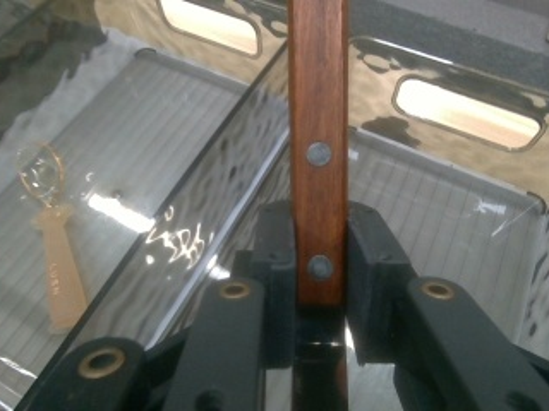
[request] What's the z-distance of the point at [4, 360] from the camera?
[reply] 20.7 cm
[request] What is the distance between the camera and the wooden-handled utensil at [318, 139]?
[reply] 8.2 cm
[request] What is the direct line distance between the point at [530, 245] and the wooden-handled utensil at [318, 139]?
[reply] 21.6 cm
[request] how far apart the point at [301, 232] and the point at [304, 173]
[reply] 1.4 cm
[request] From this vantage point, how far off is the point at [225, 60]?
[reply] 28.8 cm
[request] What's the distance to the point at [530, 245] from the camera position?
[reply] 23.0 cm
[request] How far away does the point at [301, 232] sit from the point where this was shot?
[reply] 8.7 cm
